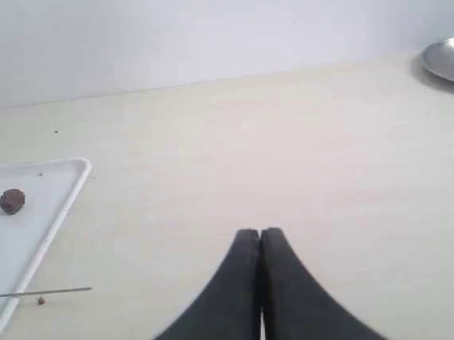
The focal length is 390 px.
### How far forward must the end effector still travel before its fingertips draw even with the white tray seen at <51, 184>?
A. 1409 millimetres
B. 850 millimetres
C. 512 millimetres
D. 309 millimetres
D. 309 millimetres

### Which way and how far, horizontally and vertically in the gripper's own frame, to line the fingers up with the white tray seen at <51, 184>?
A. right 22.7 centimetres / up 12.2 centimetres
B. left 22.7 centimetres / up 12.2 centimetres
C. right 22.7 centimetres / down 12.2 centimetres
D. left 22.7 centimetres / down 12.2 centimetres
D. left 22.7 centimetres / down 12.2 centimetres

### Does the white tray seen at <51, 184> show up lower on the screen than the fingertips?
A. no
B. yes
A. no

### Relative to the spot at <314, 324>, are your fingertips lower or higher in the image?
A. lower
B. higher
B. higher

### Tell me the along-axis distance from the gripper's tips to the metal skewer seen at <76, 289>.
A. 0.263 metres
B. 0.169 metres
B. 0.169 metres

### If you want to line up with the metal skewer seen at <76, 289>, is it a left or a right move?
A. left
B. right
A. left

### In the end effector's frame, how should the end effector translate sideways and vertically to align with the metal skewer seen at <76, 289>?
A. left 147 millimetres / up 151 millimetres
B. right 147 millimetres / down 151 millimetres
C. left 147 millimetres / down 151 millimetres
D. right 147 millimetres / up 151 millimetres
C. left 147 millimetres / down 151 millimetres

